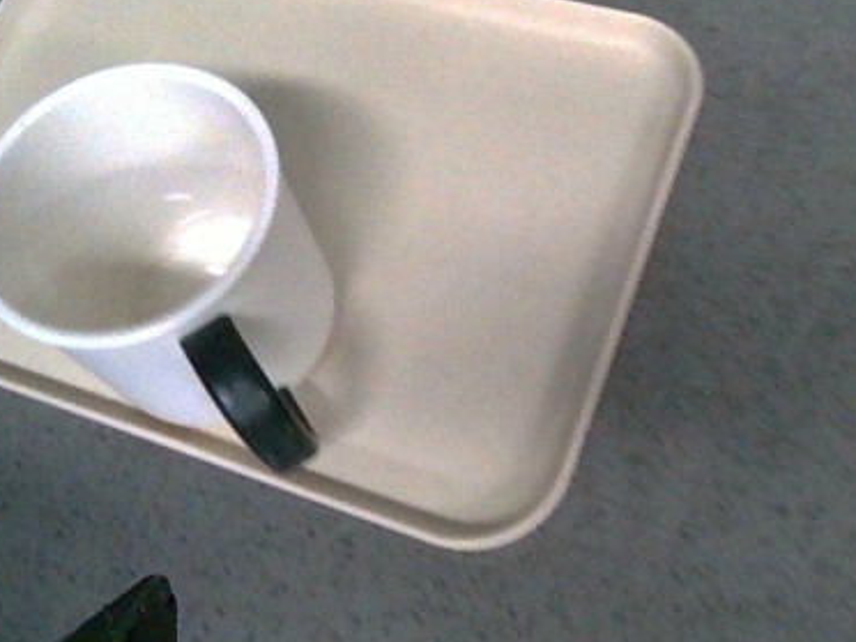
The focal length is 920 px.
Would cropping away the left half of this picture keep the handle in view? No
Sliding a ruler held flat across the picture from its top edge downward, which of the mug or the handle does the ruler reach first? The mug
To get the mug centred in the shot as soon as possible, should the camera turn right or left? Left
